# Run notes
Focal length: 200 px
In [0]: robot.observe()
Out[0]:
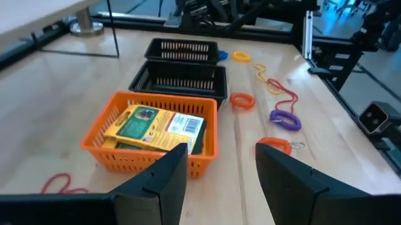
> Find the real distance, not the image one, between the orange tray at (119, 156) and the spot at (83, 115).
0.161 m
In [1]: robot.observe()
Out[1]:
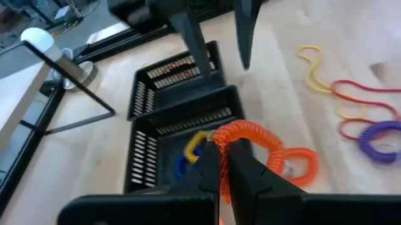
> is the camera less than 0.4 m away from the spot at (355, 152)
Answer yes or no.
Yes
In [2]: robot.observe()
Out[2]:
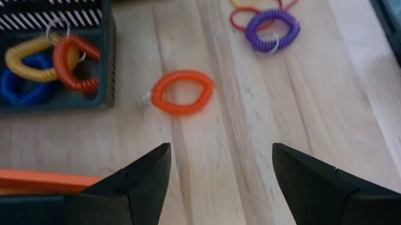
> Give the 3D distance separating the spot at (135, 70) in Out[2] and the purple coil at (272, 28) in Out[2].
0.145 m
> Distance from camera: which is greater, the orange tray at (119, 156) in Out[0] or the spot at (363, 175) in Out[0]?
The spot at (363, 175) in Out[0]
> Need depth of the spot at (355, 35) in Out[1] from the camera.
0.294 m
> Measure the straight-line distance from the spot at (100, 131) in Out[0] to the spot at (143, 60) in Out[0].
0.304 m
